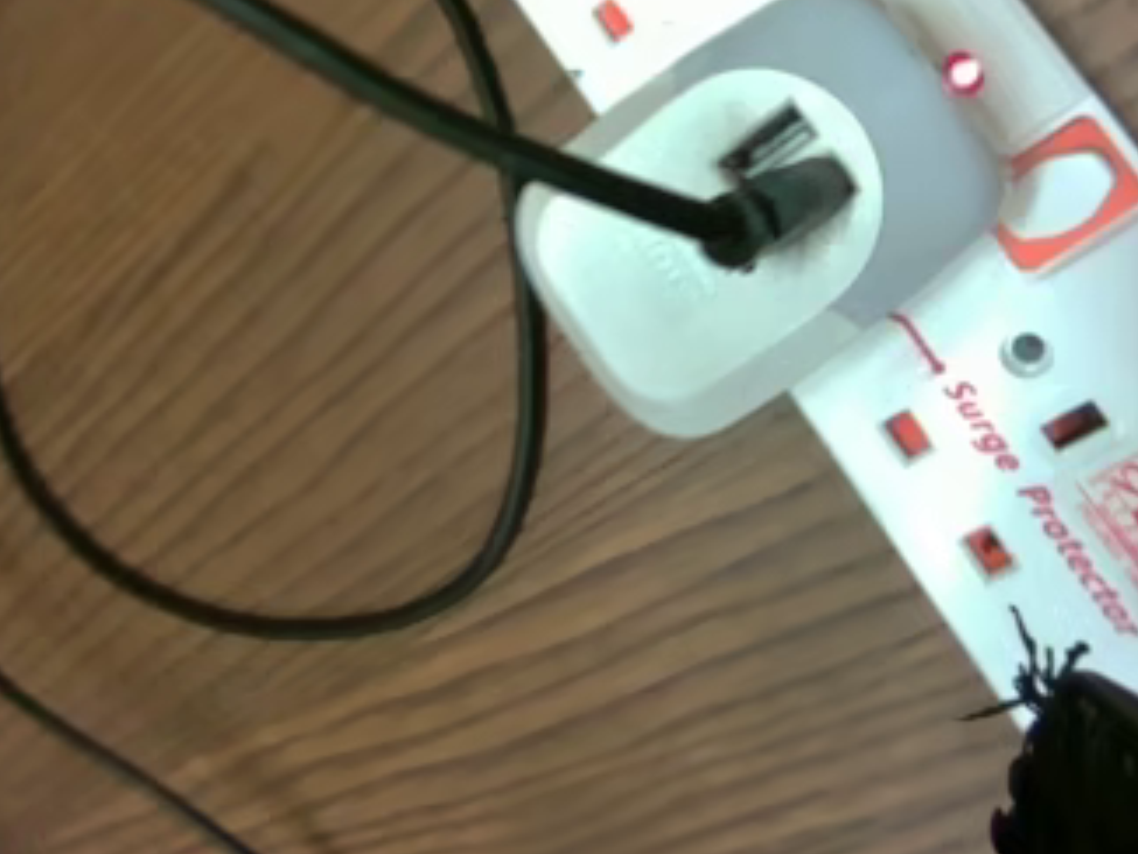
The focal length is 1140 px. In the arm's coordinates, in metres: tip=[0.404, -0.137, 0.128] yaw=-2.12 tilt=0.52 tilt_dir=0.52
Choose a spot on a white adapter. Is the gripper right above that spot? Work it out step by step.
White adapter: pixel (698, 337)
Going straight down, the gripper lands at: (787, 403)
Offset right in the picture ~ -0.008 m
Offset up in the picture ~ 0.016 m
Picture right, in the arm's axes = (cos(yaw), sin(yaw)) = (cos(-2.12), sin(-2.12)) = (-0.522, -0.853)
Picture up, in the arm's axes = (-sin(yaw), cos(yaw)) = (0.853, -0.522)
Move = offset right * picture right + offset up * picture up = -0.008 * (-0.522, -0.853) + 0.016 * (0.853, -0.522) = (0.018, -0.002) m
New position = tip + move = (0.404, -0.137) + (0.018, -0.002) = (0.422, -0.139) m
Length of the move = sqrt(0.018**2 + (-0.002)**2) = 0.018 m
Lined up (within 0.02 m)? 0.018 < 0.02, so yes
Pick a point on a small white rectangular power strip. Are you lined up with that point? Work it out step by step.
Small white rectangular power strip: pixel (1118, 477)
Going straight down, the gripper lands at: (787, 403)
Offset right in the picture ~ 0.051 m
Offset up in the picture ~ -0.005 m
Picture right, in the arm's axes = (cos(yaw), sin(yaw)) = (cos(-2.12), sin(-2.12)) = (-0.522, -0.853)
Picture up, in the arm's axes = (-sin(yaw), cos(yaw)) = (0.853, -0.522)
Move = offset right * picture right + offset up * picture up = 0.051 * (-0.522, -0.853) + (-0.005) * (0.853, -0.522) = (-0.031, -0.041) m
New position = tip + move = (0.404, -0.137) + (-0.031, -0.041) = (0.373, -0.178) m
Length of the move = sqrt((-0.031)**2 + (-0.041)**2) = 0.051 m
Lined up (within 0.02 m)? 0.051 >= 0.02, so no
